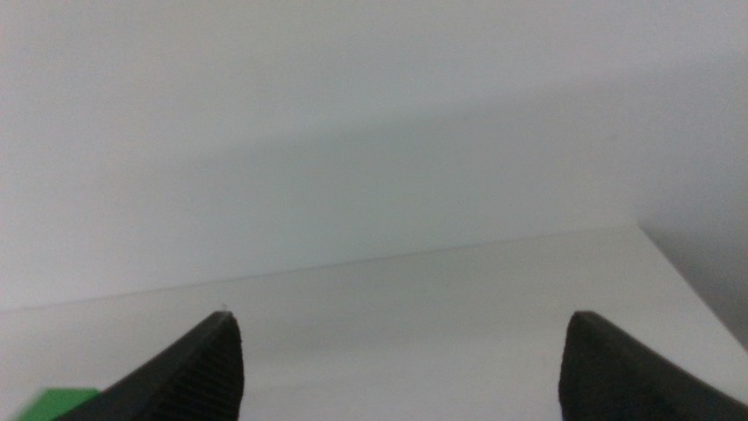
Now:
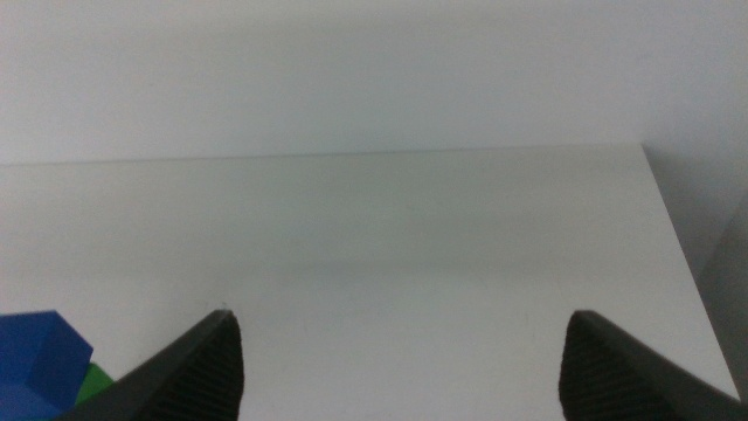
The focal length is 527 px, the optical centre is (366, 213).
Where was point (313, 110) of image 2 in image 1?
[321, 215]
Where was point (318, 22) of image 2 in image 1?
[320, 131]
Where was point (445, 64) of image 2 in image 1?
[434, 158]
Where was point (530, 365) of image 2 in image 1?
[547, 399]
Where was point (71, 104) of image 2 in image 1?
[107, 231]
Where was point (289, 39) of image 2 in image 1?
[297, 149]
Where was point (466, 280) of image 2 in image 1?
[474, 336]
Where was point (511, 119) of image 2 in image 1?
[503, 206]
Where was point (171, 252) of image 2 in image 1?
hidden
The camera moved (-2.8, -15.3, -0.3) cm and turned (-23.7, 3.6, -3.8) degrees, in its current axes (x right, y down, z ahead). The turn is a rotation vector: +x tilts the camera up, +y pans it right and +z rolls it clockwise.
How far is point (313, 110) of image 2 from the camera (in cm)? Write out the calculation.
Same point in image 1: (321, 215)
Lens distortion: small
With the camera's turn undone = (321, 215) rotated by (23.7, -3.6, 3.8) degrees = (289, -21)
Parallax in y = -21 - 110 = -131 px
Pixels from centre = -21 - 213 = -234 px
Depth = (focal length * move down - pixels from centre * move ahead) / parallax = (527 * (-15.3) - (-234) * (-0.3)) / (-131) = (-8063.1 - 70.2) / (-131) = -8133.3 / (-131) = 62.1 cm
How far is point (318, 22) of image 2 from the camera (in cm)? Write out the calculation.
Same point in image 1: (320, 131)
Lens distortion: small
With the camera's turn undone = (320, 131) rotated by (23.7, -3.6, 3.8) degrees = (290, -130)
Parallax in y = -130 - 22 = -152 px
Pixels from centre = -130 - 213 = -343 px
Depth = (focal length * move down - pixels from centre * move ahead) / parallax = (527 * (-15.3) - (-343) * (-0.3)) / (-152) = (-8063.1 - 102.9) / (-152) = -8166 / (-152) = 53.7 cm
